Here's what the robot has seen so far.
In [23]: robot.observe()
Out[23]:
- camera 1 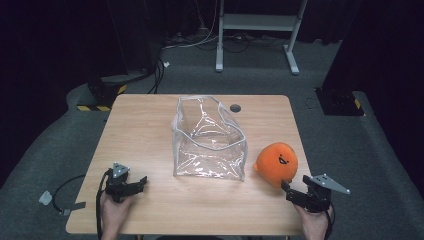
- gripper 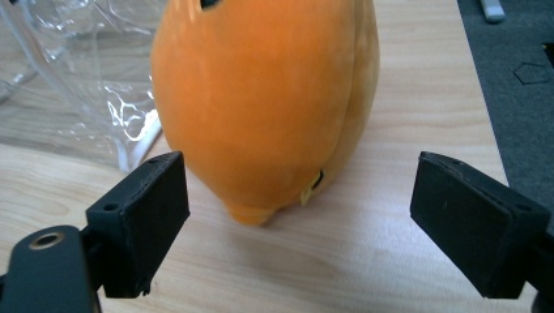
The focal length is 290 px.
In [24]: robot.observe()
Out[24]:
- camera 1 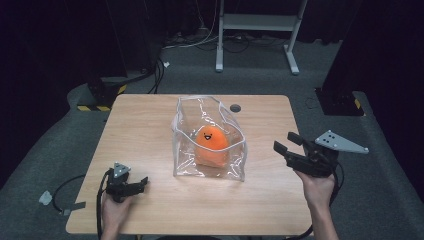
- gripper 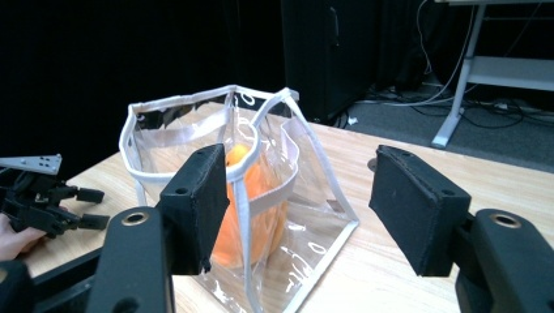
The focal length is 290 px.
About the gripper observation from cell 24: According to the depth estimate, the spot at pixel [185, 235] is 3 in from the camera.
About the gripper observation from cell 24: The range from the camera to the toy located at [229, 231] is 12 in.
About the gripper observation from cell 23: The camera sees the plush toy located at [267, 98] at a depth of 4 in.
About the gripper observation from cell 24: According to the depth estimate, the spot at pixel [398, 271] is 13 in from the camera.
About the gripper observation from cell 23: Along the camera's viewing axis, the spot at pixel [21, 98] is 13 in out.
